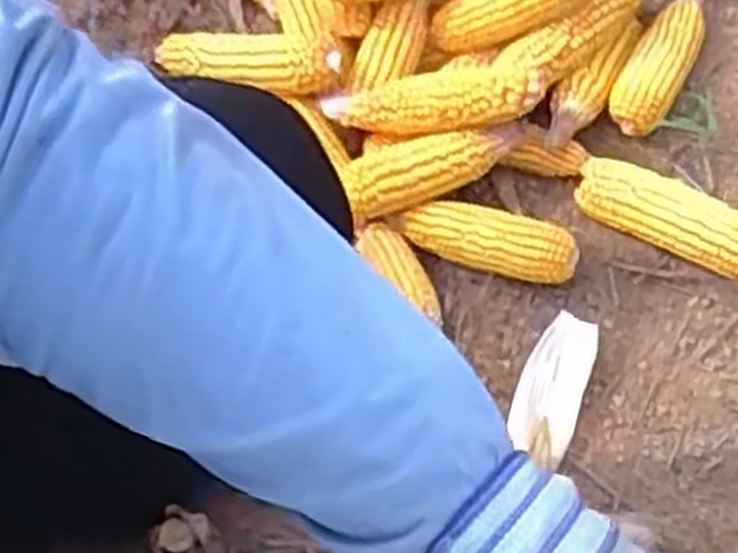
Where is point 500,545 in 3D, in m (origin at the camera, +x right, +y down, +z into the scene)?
(0.037, 0.076, 0.286)

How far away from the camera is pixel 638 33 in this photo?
0.878 meters

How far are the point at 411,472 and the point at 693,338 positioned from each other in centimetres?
58.6

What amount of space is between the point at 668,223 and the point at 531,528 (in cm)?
58.0

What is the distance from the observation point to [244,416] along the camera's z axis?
12.24 inches

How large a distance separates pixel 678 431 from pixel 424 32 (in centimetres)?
39.2

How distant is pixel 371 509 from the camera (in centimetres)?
30.3

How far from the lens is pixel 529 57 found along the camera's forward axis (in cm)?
84.6

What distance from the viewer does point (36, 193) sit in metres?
0.318

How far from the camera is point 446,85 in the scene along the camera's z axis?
0.813 meters

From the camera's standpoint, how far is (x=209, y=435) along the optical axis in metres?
0.321

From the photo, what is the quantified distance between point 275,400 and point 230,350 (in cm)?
2.0

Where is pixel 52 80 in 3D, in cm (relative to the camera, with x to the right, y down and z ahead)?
(-9.4, -5.8, 31.8)

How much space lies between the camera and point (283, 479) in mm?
317

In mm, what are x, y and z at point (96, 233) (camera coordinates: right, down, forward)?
(-81, -13, 319)

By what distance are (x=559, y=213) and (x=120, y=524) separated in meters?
0.436

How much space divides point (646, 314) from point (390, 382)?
22.79 inches

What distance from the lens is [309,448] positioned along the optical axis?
1.005ft
